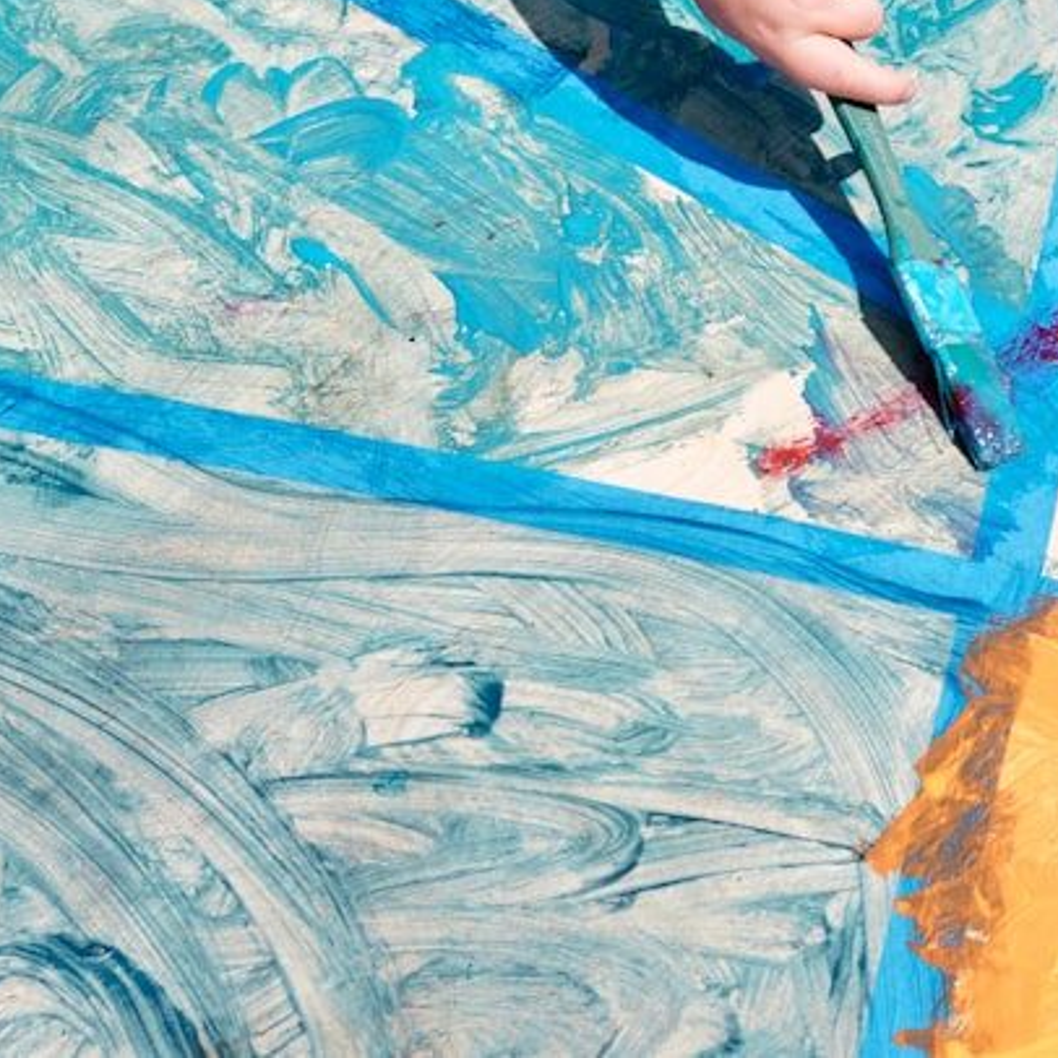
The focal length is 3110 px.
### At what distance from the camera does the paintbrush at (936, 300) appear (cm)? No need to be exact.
Approx. 119 cm.

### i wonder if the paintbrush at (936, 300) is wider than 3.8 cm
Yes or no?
No.

